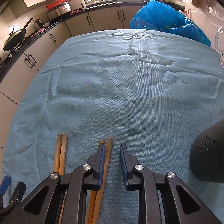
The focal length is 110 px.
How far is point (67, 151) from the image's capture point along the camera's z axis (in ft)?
0.45

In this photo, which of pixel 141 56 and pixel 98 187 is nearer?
pixel 98 187

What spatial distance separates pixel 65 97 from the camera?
185 millimetres

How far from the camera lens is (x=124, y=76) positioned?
0.18m

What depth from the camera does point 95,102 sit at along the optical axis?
0.549ft

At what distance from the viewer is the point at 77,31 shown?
1.07 meters

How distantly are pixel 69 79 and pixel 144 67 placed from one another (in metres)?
0.16

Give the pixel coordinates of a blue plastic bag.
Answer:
(168, 19)

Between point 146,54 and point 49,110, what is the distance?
0.772 feet

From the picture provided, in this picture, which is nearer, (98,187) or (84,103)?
(98,187)

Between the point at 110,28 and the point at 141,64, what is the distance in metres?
1.25

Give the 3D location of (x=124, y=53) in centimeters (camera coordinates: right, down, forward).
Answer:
(2.9, -13.6, 21.8)

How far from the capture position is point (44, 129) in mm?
162

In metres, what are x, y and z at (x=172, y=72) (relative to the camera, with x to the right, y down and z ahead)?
(0.118, -0.079, 0.171)

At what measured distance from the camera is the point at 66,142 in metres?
0.14

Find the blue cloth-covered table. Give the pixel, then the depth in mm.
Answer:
(130,86), 170 mm

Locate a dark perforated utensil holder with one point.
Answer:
[219, 155]

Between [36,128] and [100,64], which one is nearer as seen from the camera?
[36,128]

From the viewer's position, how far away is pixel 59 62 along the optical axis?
260 mm

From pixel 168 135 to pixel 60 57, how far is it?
352 mm
